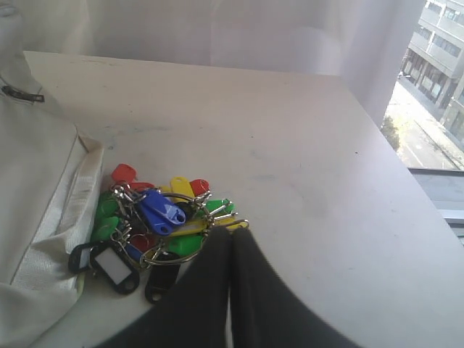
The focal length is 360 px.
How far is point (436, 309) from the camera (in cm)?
30.1
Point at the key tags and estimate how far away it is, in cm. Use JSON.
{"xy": [156, 217], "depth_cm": 33.4}
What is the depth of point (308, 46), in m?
0.745
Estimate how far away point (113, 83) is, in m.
0.610
